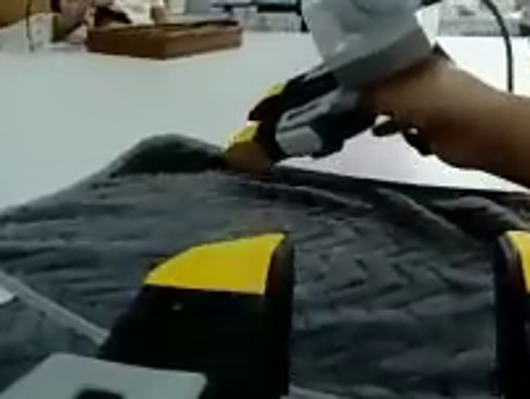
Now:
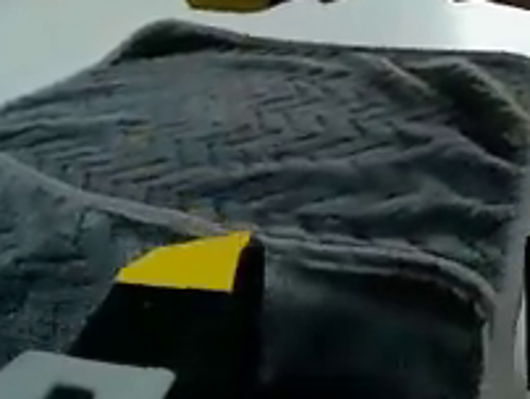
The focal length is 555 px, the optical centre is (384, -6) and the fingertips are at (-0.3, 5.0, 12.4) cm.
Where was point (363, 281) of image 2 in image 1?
out of view
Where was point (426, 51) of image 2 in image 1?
[448, 189]
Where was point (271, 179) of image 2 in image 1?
[334, 332]
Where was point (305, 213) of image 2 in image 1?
[384, 370]
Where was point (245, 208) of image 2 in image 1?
[318, 363]
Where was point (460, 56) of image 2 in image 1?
[484, 197]
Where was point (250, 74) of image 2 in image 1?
[269, 206]
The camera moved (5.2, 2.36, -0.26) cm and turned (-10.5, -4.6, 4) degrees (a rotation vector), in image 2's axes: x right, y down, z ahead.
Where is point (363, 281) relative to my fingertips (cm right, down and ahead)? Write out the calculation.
Same point in image 1: out of view, so can't triangulate
Depth by eye ≈ 14.5 cm
Right of the camera ≈ -0.6 cm
Down from the camera ≈ 8.3 cm
Offset = (right, down, depth) - fingertips = (-0.6, 8.3, 14.5) - (-0.3, 5.0, 12.4) = (-0.3, 3.3, 2.1) cm
Between the fingers? no
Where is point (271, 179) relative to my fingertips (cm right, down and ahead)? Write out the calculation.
Same point in image 1: (334, 332)
Lens distortion: large, but it mostly cancels out here
Corrected for the turn = (334, 332) rotated by (10.5, 4.6, -4) degrees = (399, 206)
Disparity in x = 399 - 271 = 128 px
Pixels from centre = 399 - 384 = 15 px
Depth = (focal length × move right - pixels from centre × move ahead) / disparity = (555 × 5.2 - 15 × (-0.26)) / 128 = (2886 - (-3.9)) / 128 = 2889.9 / 128 = 22.6 cm
Right of the camera ≈ -4.9 cm
Down from the camera ≈ 8.0 cm
Offset = (right, down, depth) - fingertips = (-4.9, 8.0, 22.6) - (-0.3, 5.0, 12.4) = (-4.6, 3.0, 10.2) cm
Between the fingers? no
